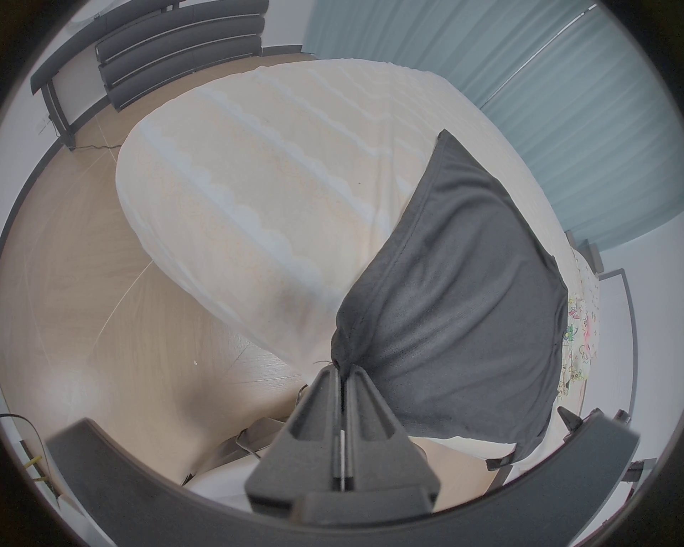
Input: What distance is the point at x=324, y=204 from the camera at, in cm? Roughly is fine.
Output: 14 cm
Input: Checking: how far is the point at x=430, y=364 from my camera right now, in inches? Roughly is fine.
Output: 5 in
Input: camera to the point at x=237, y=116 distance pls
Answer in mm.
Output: 134 mm
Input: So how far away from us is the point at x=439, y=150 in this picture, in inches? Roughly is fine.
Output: 9 in
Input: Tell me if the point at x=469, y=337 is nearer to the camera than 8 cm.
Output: no
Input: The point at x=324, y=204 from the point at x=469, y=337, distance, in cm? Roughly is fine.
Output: 18 cm
